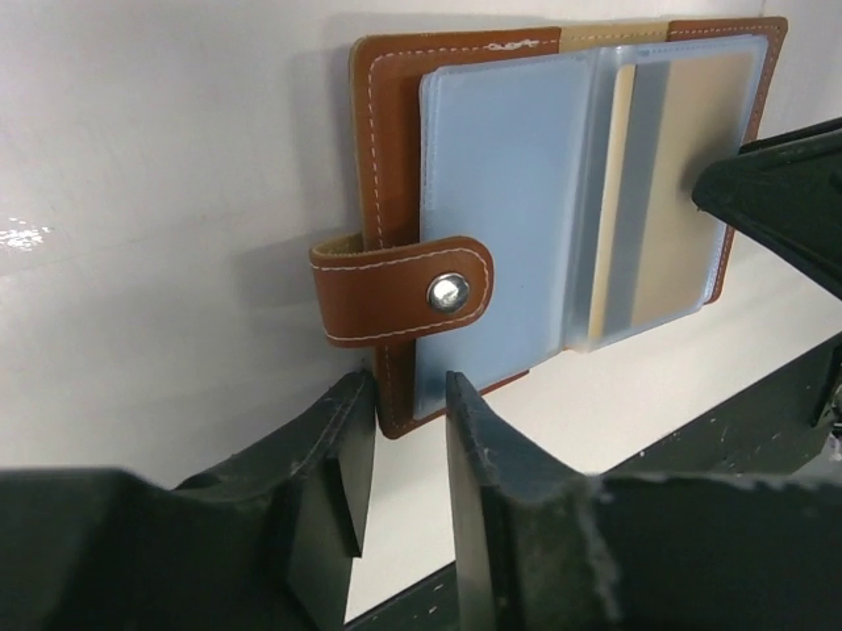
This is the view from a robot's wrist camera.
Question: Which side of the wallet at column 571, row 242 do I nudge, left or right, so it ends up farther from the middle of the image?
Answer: left

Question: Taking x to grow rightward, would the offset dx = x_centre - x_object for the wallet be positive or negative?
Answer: negative

